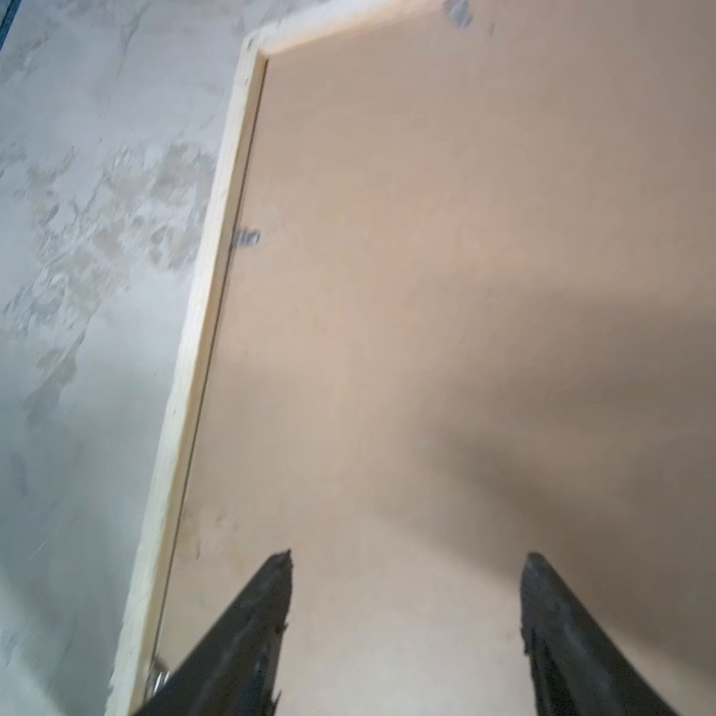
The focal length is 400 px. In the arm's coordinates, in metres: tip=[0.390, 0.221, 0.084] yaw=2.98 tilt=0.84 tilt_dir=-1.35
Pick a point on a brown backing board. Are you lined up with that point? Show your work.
Brown backing board: at (604, 296)
Where the gripper would land if lowered straight down: (465, 545)
Gap right in the picture ~ 0.057 m
Gap up in the picture ~ 0.083 m
Picture right, in the arm's axes = (cos(yaw), sin(yaw)) = (cos(2.98), sin(2.98)) = (-0.987, 0.161)
Picture up, in the arm's axes = (-sin(yaw), cos(yaw)) = (-0.161, -0.987)
Move = gap right * picture right + gap up * picture up = 0.057 * (-0.987, 0.161) + 0.083 * (-0.161, -0.987) = (-0.070, -0.073) m
Goal = tip + move = (0.390, 0.221) + (-0.070, -0.073) = (0.320, 0.148) m
Length of the move = sqrt((-0.070)**2 + (-0.073)**2) = 0.101 m
Lined up (within 0.02 m)? 0.101 >= 0.02, so no
